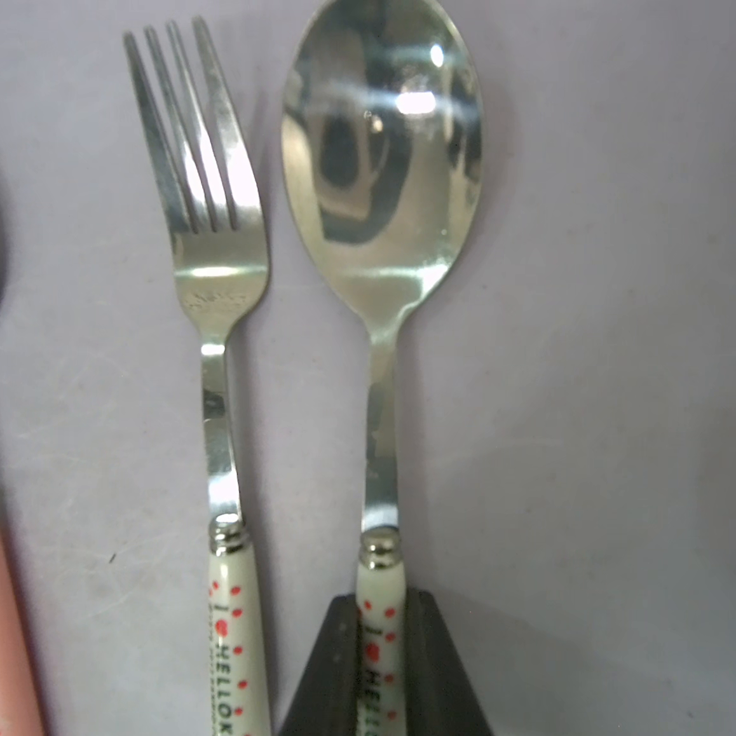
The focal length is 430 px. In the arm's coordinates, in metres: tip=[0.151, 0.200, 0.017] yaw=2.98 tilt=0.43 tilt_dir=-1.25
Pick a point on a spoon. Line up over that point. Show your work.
Spoon: at (381, 122)
Spot straight below the gripper: (380, 617)
Error right in the picture ≈ 0.001 m
Error up in the picture ≈ 0.096 m
Picture right, in the arm's axes = (cos(yaw), sin(yaw)) = (cos(2.98), sin(2.98)) = (-0.987, 0.161)
Picture up, in the arm's axes = (-sin(yaw), cos(yaw)) = (-0.161, -0.987)
Move = error right · picture right + error up · picture up = 0.001 · (-0.987, 0.161) + 0.096 · (-0.161, -0.987) = (-0.016, -0.095) m
Goal = tip + move = (0.151, 0.200) + (-0.016, -0.095) = (0.135, 0.105) m
Length of the move = √((-0.016)² + (-0.095)²) = 0.096 m
Lined up already (within 0.02 m)? 0.096 ≥ 0.02, so no
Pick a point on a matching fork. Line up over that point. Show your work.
Matching fork: at (207, 194)
Spot straight below the gripper: (380, 617)
Error right in the picture ≈ -0.038 m
Error up in the picture ≈ 0.087 m
Picture right, in the arm's axes = (cos(yaw), sin(yaw)) = (cos(2.98), sin(2.98)) = (-0.987, 0.161)
Picture up, in the arm's axes = (-sin(yaw), cos(yaw)) = (-0.161, -0.987)
Move = error right · picture right + error up · picture up = -0.038 · (-0.987, 0.161) + 0.087 · (-0.161, -0.987) = (0.023, -0.092) m
Goal = tip + move = (0.151, 0.200) + (0.023, -0.092) = (0.174, 0.108) m
Length of the move = √(0.023² + (-0.092)²) = 0.095 m
Lined up already (within 0.02 m)? 0.095 ≥ 0.02, so no
